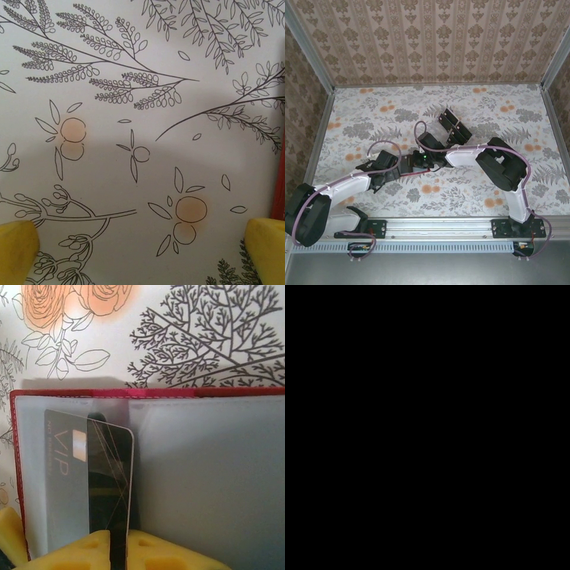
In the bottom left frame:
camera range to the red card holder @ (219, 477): 3 inches
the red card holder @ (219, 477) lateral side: Right
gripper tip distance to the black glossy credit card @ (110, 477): 1 inch
